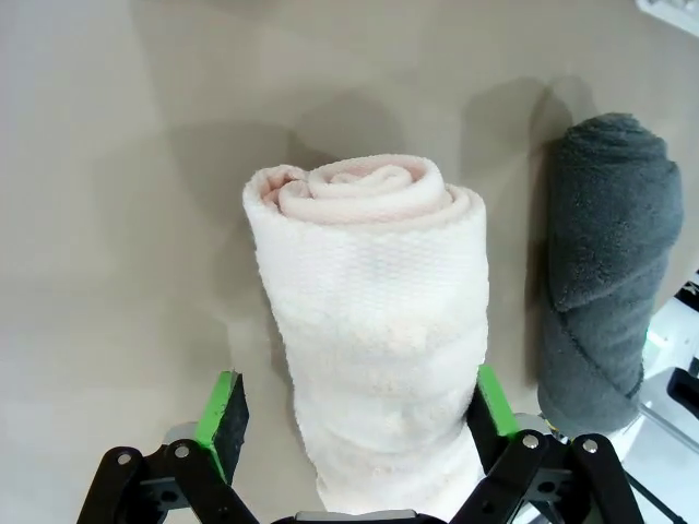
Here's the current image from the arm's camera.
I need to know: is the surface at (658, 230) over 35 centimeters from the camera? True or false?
false
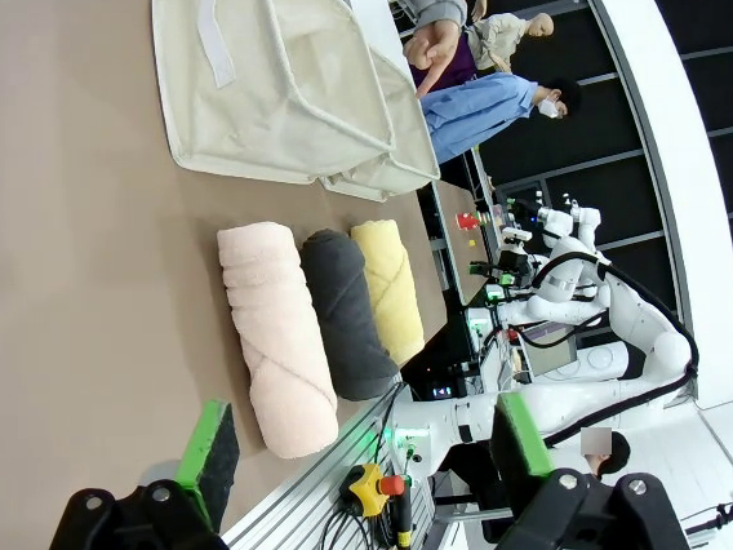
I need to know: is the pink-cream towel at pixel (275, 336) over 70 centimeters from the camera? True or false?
false
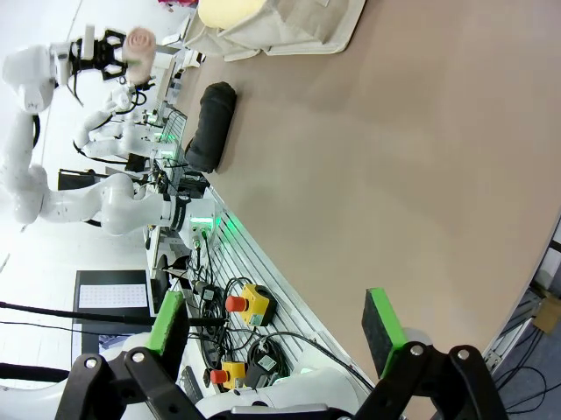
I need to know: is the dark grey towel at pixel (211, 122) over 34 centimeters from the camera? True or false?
true
